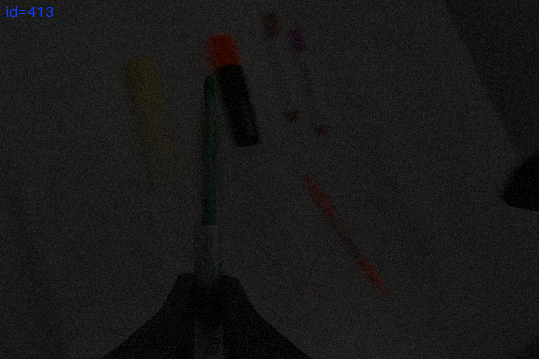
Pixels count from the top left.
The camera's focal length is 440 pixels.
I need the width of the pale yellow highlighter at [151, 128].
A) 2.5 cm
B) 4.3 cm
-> A) 2.5 cm
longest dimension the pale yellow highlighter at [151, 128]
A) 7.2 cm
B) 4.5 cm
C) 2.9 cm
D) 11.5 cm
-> D) 11.5 cm
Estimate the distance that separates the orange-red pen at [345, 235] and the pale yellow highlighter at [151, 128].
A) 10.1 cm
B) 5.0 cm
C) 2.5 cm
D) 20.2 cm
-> D) 20.2 cm
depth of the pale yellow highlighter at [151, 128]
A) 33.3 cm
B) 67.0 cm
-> A) 33.3 cm
